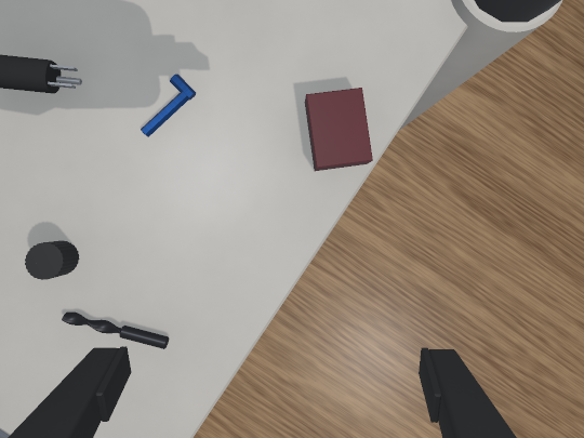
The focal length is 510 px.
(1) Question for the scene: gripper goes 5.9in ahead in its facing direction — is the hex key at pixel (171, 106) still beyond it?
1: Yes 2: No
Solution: 1: Yes
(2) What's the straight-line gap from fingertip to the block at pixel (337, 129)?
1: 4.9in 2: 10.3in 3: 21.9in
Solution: 2: 10.3in
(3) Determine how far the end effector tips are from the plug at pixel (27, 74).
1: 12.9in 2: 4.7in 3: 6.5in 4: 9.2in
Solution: 1: 12.9in
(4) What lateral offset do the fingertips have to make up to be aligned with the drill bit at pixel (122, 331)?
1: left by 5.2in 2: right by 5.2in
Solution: 1: left by 5.2in
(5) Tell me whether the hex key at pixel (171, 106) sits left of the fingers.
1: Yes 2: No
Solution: 1: Yes
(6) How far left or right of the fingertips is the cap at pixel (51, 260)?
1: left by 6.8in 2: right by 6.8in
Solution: 1: left by 6.8in
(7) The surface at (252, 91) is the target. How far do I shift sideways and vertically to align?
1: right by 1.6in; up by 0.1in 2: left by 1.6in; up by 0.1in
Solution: 2: left by 1.6in; up by 0.1in
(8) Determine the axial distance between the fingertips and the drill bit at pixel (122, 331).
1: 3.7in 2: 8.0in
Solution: 2: 8.0in
